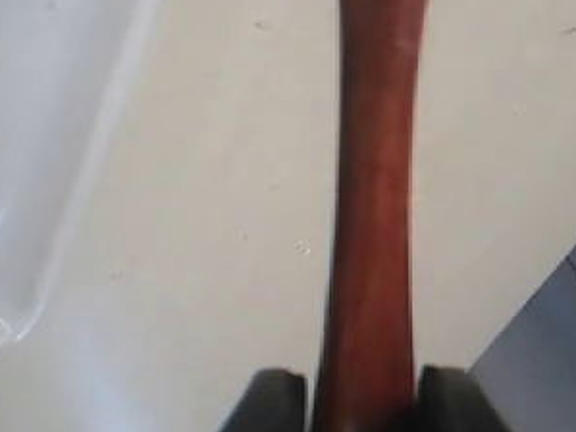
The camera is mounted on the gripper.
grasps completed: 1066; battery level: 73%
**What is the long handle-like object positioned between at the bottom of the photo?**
The two gripper fingers

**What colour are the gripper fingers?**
The gripper fingers are black.

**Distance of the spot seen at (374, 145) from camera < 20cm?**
yes

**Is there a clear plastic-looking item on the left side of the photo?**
Yes, part of a clear plastic-looking item is visible on the left.

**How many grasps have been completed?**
1066 grasps

